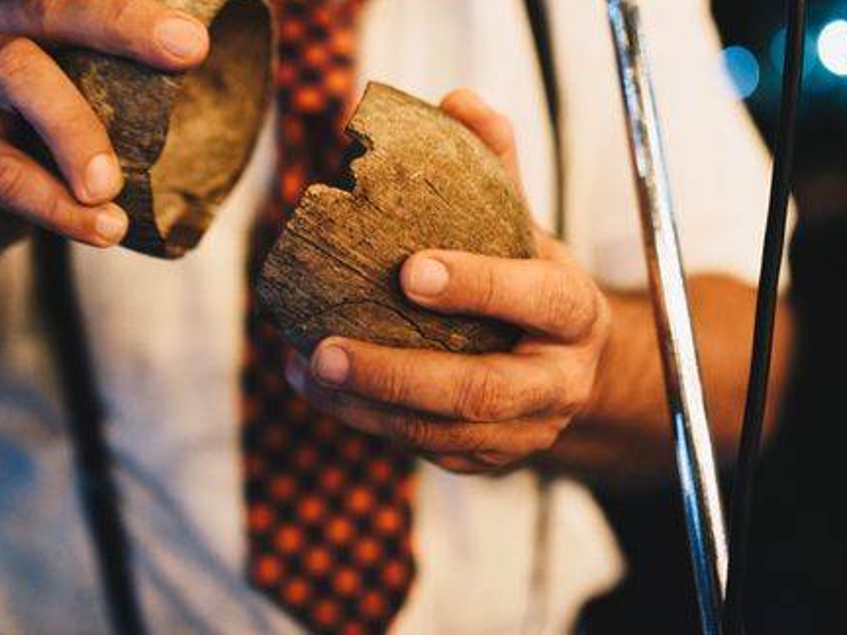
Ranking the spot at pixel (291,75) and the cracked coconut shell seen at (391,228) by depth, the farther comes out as the spot at pixel (291,75).
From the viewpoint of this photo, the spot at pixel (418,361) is 22 inches away.
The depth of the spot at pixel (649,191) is 21 inches.
